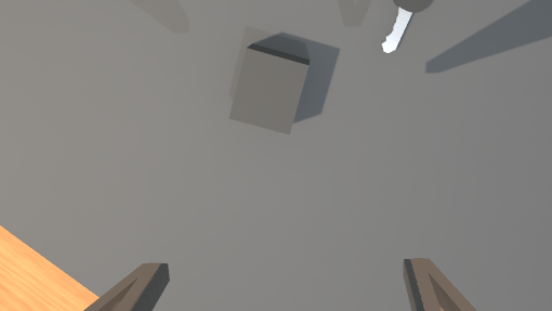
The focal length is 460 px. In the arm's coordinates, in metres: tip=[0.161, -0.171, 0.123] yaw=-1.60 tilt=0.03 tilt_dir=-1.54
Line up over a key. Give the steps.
Key: pixel (407, 3)
Where the gripper would land: (303, 132)
Error right in the image ≈ 0.052 m
Error up in the image ≈ 0.064 m
Image right, in the arm's axes = (cos(yaw), sin(yaw)) = (cos(-1.60), sin(-1.60)) = (-0.029, -1.000)
Image up, in the arm's axes = (-sin(yaw), cos(yaw)) = (1.000, -0.029)
Move = error right × image right + error up × image up = 0.052 × (-0.029, -1.000) + 0.064 × (1.000, -0.029) = (0.062, -0.054) m
Goal = tip + move = (0.161, -0.171) + (0.062, -0.054) = (0.223, -0.225) m
Length of the move = √(0.062² + (-0.054)²) = 0.082 m
Lined up to begin with (within 0.02 m)? 0.082 ≥ 0.02, so no
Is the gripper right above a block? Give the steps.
Block: pixel (268, 88)
Where the gripper would land: (303, 132)
Error right in the image ≈ -0.014 m
Error up in the image ≈ 0.028 m
Image right, in the arm's axes = (cos(yaw), sin(yaw)) = (cos(-1.60), sin(-1.60)) = (-0.029, -1.000)
Image up, in the arm's axes = (-sin(yaw), cos(yaw)) = (1.000, -0.029)
Move = error right × image right + error up × image up = -0.014 × (-0.029, -1.000) + 0.028 × (1.000, -0.029) = (0.028, 0.013) m
Goal = tip + move = (0.161, -0.171) + (0.028, 0.013) = (0.189, -0.158) m
Length of the move = √(0.028² + 0.013²) = 0.031 m
Lined up (within 0.02 m)? 0.031 ≥ 0.02, so no
